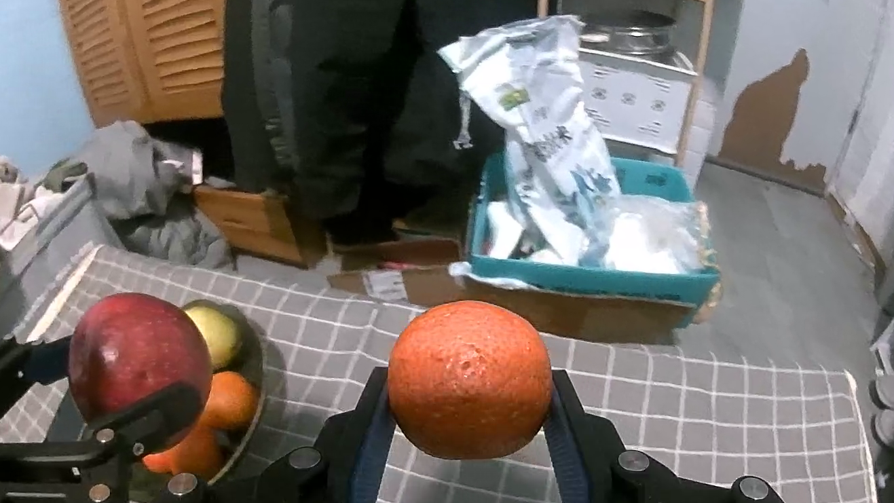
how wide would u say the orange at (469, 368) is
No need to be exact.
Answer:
4 cm
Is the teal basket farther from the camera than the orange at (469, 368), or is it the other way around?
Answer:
the teal basket
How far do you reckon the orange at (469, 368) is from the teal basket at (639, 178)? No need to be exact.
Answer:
70 cm
